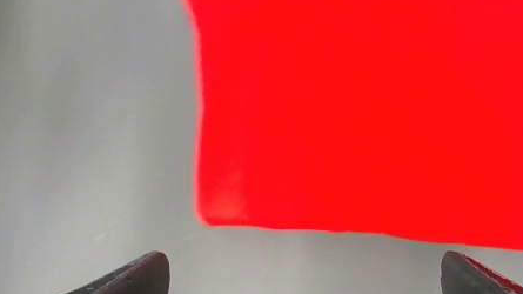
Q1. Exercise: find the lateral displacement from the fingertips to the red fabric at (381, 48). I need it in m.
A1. right 0.047 m

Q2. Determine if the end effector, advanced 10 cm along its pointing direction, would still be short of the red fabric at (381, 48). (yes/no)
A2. yes

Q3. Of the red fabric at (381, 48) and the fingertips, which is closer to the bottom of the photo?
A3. the fingertips

